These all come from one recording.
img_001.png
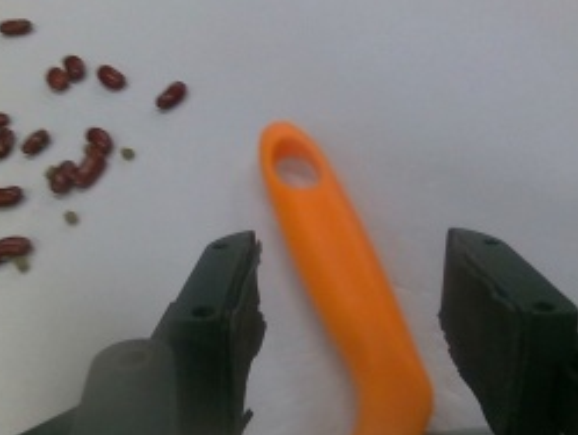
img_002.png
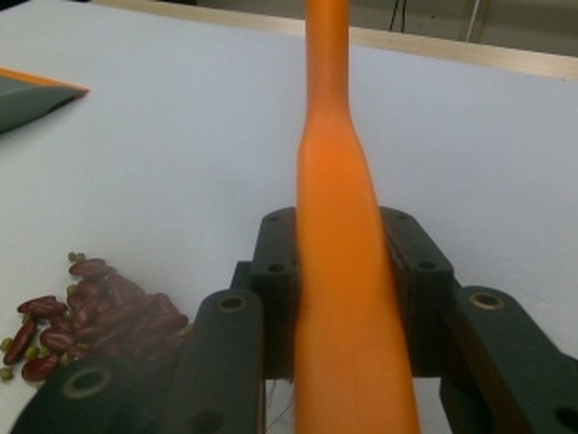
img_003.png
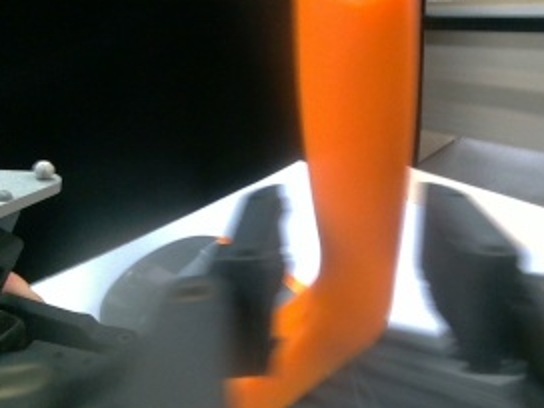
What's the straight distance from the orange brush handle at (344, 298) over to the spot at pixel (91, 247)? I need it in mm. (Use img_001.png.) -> Estimated: 90 millimetres.
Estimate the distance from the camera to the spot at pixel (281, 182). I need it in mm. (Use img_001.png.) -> 182 millimetres or so.
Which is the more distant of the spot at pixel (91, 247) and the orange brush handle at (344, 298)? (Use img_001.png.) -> The spot at pixel (91, 247) sits farther back.
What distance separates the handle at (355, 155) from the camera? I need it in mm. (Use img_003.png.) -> Its depth is about 86 millimetres.
